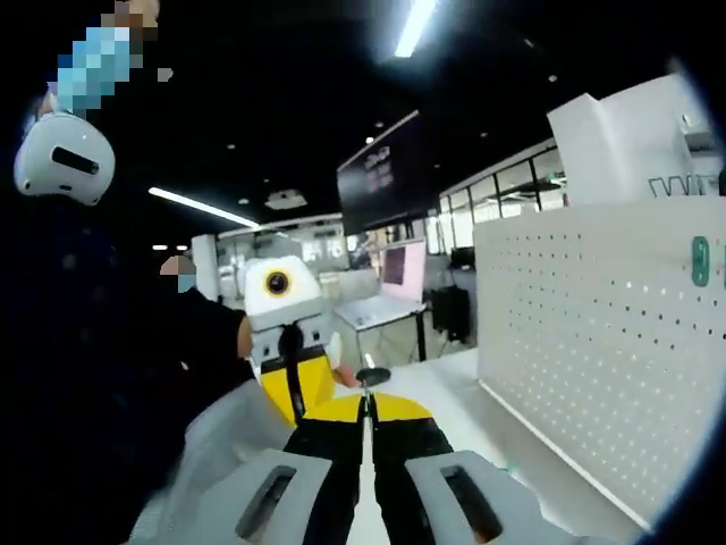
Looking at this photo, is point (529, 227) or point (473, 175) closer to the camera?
point (529, 227)

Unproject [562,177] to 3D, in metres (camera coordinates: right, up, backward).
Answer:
(2.760, 1.467, -2.325)

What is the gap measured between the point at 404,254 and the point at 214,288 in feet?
21.710

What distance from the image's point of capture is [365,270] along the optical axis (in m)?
4.355

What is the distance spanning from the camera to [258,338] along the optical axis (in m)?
0.205

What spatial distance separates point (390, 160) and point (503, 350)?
67.4cm

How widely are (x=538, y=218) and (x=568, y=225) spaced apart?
0.195 ft

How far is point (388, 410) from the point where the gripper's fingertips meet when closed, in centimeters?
4.2

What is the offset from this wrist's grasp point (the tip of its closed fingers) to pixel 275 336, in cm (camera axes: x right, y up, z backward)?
(-9.7, 0.4, -8.1)

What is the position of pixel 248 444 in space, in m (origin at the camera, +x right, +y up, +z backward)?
(-0.166, -0.230, -0.250)

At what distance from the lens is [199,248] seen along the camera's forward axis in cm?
574.8

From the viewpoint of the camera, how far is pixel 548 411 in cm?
26.2

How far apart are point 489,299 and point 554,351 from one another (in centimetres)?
19.0

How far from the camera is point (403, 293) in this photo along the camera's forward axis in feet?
3.065

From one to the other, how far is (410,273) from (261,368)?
2.551 feet

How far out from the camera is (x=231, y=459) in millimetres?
209

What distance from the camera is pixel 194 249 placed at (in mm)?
5731

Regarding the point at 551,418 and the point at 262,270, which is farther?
the point at 551,418

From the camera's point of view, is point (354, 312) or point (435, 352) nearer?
point (354, 312)

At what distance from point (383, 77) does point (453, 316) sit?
8.265 feet

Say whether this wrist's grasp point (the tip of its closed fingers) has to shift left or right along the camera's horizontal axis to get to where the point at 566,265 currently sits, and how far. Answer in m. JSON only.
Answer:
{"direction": "right", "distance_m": 0.253}

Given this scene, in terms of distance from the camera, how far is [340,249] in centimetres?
595.6

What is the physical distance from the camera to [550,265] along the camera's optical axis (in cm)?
26.8

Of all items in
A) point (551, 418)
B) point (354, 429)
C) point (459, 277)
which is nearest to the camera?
point (354, 429)

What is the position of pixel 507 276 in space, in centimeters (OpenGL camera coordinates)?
(25.0, 0.8, -37.7)

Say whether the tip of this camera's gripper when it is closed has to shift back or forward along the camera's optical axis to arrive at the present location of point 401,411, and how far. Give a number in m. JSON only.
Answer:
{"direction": "back", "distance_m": 0.044}

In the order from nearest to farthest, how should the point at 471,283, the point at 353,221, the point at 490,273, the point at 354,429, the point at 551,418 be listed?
the point at 354,429
the point at 551,418
the point at 490,273
the point at 353,221
the point at 471,283
